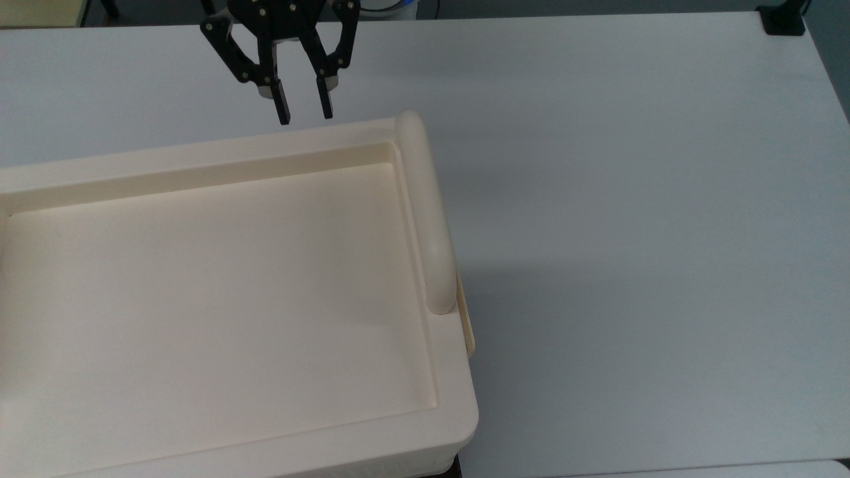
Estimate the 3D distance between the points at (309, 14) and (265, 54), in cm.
5.0
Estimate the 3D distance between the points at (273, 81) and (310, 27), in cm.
6.1
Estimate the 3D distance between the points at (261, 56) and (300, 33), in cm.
4.0
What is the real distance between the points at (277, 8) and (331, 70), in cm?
6.7
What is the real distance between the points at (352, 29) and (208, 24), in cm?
12.0
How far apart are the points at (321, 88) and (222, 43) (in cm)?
8.9
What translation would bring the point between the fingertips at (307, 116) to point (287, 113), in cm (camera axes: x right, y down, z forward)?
-1.9, -0.3, 0.0
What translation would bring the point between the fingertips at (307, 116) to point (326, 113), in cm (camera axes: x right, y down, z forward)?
2.0, -0.1, -1.2
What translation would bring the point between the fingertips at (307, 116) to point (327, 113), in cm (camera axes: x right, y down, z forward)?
2.1, 0.0, -1.1
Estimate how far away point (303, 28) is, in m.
0.50
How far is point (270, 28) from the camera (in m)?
0.50
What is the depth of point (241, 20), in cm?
49.8
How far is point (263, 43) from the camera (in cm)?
50.3
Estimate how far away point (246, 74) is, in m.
0.52
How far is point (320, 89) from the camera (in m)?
0.53
